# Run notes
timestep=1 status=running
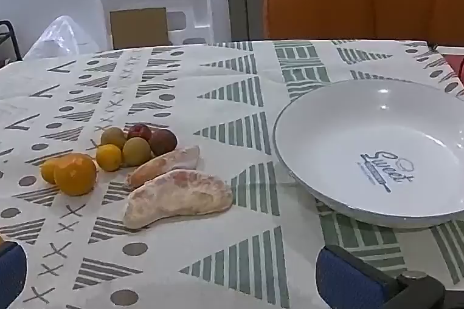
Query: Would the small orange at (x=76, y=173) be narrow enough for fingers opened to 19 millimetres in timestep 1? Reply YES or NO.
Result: NO
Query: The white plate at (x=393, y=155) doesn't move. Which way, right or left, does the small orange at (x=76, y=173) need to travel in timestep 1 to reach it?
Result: right
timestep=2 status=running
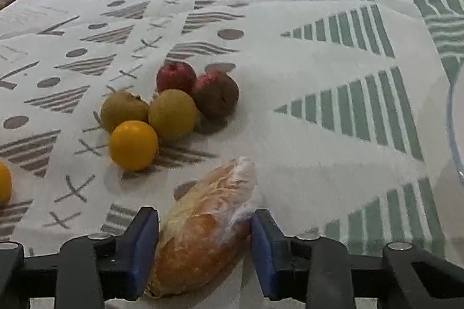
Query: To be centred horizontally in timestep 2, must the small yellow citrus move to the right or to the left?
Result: right
